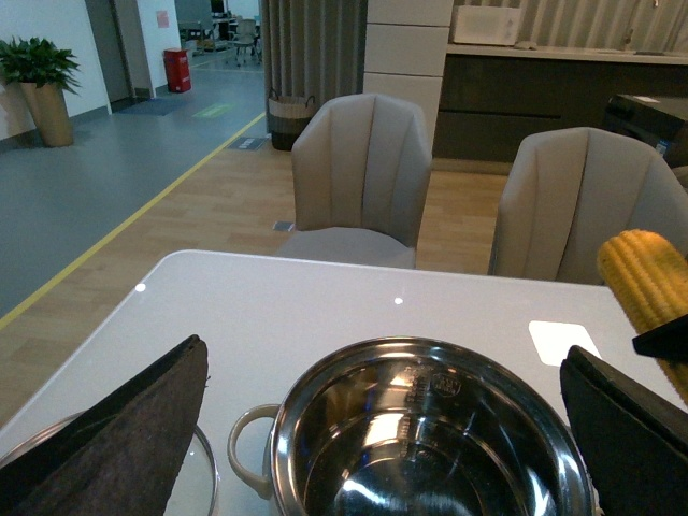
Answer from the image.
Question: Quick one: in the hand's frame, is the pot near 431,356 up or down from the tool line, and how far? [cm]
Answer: It's 21.0 centimetres down in the gripper's frame.

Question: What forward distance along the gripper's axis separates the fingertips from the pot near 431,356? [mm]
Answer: That'd be 231 millimetres.

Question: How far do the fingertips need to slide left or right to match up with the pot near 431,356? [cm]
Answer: Should be 7.6 centimetres right.

